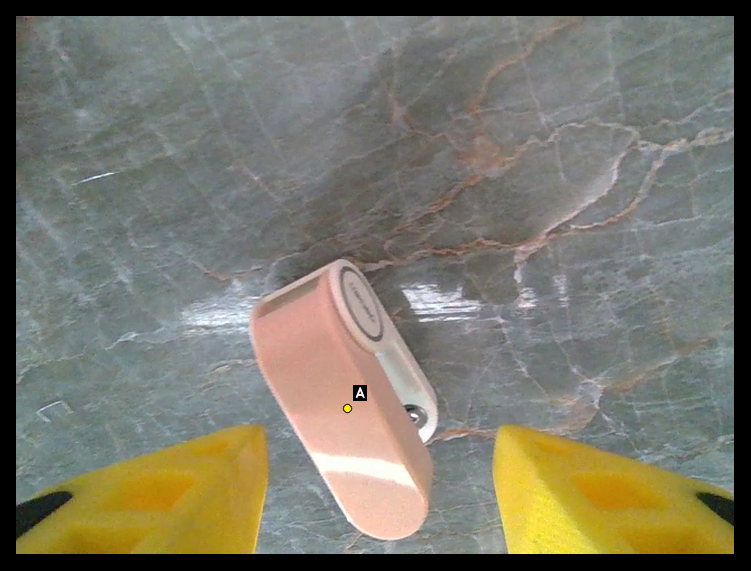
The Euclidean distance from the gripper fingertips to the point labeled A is 0.5 inches.
